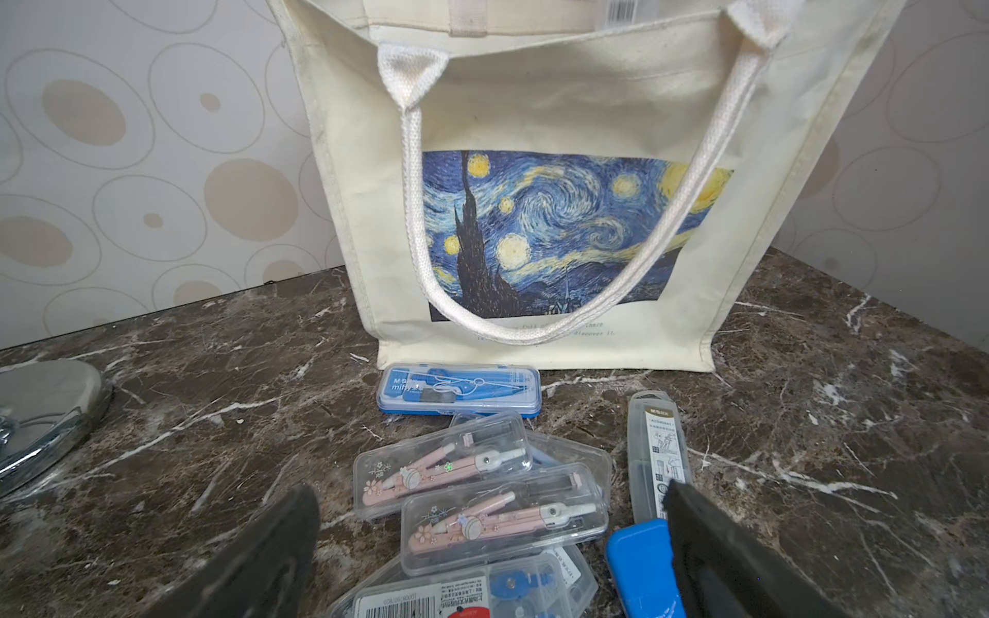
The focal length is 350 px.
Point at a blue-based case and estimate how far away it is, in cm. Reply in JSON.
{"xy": [430, 389], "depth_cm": 33.6}
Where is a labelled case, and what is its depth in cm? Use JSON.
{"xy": [472, 451], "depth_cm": 26.9}
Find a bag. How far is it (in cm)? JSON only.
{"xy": [564, 174], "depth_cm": 26.0}
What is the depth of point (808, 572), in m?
0.24
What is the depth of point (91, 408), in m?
0.33
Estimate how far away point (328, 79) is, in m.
0.21
